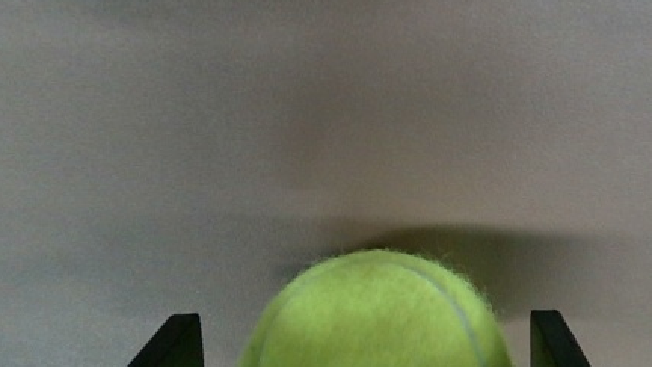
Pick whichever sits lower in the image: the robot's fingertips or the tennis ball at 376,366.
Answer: the tennis ball at 376,366
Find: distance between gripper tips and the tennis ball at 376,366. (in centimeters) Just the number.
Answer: 4.5
